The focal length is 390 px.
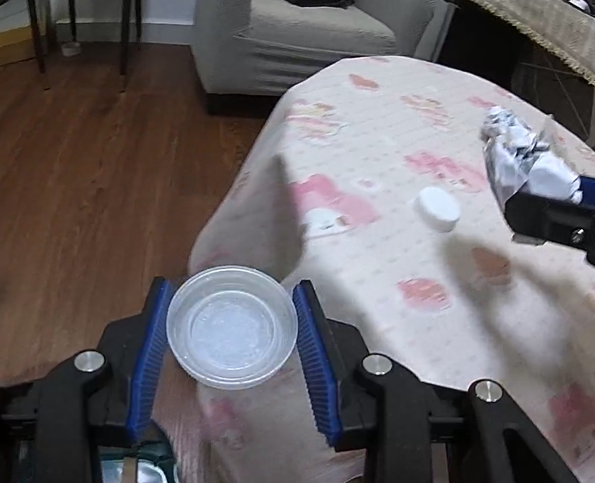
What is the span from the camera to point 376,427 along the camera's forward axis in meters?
0.071

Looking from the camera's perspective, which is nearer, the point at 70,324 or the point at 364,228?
the point at 364,228

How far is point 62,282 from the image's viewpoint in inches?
26.77

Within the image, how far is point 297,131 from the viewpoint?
262mm

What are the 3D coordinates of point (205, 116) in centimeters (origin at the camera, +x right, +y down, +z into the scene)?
(-28.7, -39.6, 116.0)

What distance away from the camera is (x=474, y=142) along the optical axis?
32.6cm

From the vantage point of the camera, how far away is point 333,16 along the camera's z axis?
41.52 inches

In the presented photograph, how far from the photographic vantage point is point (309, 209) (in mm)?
214

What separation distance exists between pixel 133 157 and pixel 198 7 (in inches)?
21.20

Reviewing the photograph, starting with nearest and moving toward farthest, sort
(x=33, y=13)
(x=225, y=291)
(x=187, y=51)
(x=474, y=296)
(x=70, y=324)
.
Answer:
(x=225, y=291), (x=474, y=296), (x=70, y=324), (x=33, y=13), (x=187, y=51)

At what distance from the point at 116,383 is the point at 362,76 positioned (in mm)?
359

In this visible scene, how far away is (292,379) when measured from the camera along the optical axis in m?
0.216

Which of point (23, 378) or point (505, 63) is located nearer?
point (23, 378)

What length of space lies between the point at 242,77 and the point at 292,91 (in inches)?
32.37

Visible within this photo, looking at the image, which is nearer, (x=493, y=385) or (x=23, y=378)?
(x=493, y=385)

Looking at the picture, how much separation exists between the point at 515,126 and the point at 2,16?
2534mm

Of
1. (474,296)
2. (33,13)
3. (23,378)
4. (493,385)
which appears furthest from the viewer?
(33,13)

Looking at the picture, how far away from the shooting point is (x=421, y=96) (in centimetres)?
36.4

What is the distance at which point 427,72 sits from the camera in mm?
417

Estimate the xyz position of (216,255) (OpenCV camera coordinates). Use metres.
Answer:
(-0.070, 0.013, 0.332)

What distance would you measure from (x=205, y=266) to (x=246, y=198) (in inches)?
3.75

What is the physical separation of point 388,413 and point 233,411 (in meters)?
0.234

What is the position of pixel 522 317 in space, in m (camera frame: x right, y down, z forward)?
(0.134, 0.048, 0.198)
